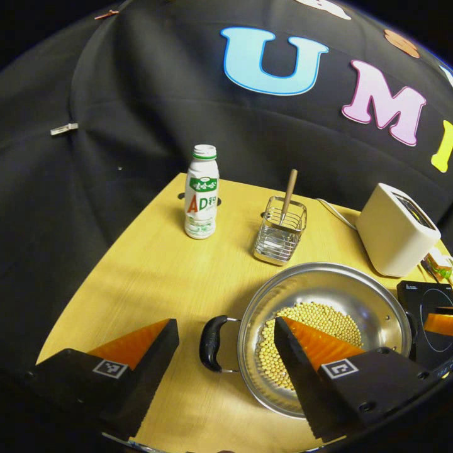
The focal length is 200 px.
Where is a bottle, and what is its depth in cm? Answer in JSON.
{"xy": [202, 172], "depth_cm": 31.7}
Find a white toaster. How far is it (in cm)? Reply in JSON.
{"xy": [398, 231], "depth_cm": 32.1}
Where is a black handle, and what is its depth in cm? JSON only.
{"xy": [211, 334], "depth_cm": 19.0}
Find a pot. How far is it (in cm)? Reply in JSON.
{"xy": [328, 284], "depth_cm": 29.7}
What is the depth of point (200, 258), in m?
0.364
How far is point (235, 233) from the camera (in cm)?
43.4
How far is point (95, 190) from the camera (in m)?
0.639
